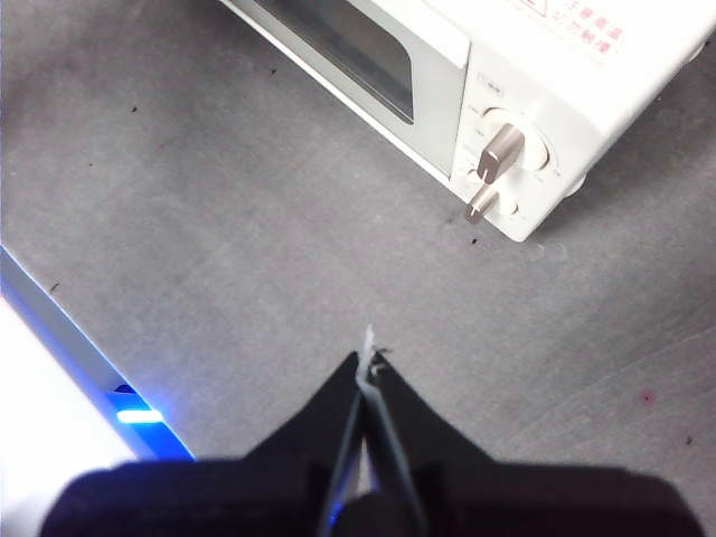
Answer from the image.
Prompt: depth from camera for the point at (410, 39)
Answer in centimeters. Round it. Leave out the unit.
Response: 23

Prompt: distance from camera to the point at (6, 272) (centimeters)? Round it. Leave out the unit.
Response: 41

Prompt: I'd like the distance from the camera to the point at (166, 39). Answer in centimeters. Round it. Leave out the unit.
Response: 44

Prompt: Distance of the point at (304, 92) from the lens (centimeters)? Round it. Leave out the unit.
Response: 42

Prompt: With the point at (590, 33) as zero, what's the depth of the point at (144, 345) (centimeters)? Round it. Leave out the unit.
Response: 21

